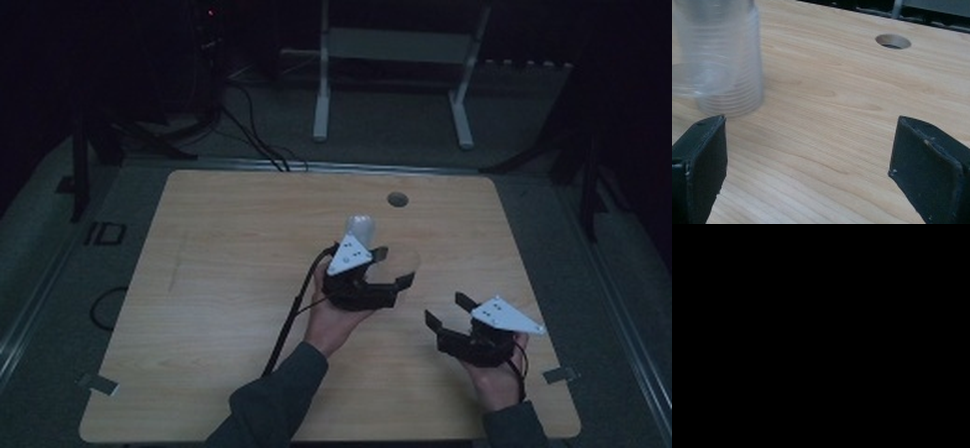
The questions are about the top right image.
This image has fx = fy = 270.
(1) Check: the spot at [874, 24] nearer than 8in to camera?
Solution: No.
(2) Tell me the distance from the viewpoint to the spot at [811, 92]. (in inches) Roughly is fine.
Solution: ~12in.
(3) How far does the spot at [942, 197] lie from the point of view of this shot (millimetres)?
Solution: ~79mm.
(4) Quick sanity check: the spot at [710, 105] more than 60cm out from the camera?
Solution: No.
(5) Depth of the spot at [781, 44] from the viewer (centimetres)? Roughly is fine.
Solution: ~38cm.
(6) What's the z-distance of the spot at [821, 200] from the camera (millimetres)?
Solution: ~193mm.
